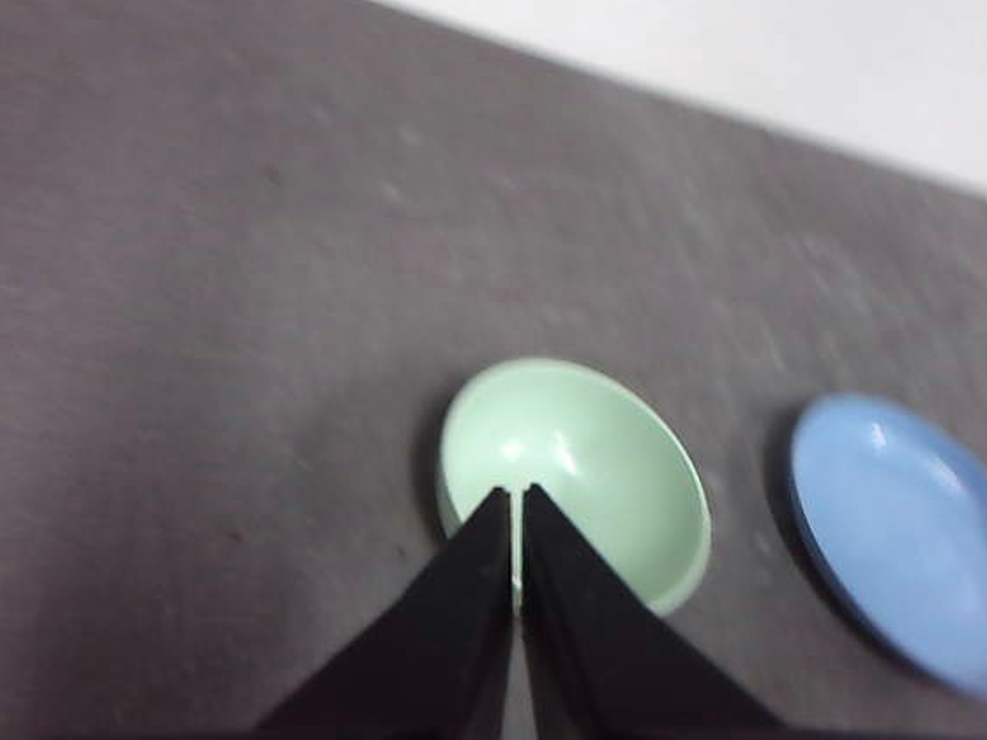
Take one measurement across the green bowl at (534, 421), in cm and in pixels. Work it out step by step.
Actual size ≈ 13.9 cm
Opposite edges: (445, 423), (709, 524)
Apparent size = √((709 − 445)² + (524 − 423)²) = 283 px
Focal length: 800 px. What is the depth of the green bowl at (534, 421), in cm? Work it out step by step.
Depth = focal length × actual size / apparent size = 800 × 13.9 / 283 = 39.3 cm
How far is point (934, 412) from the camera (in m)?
0.638
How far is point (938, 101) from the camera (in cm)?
88.3
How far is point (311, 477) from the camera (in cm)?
37.6
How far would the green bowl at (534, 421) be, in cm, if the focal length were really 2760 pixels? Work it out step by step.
Depth = focal length × actual size / apparent size = 2760 × 13.9 / 283 = 135.6 cm
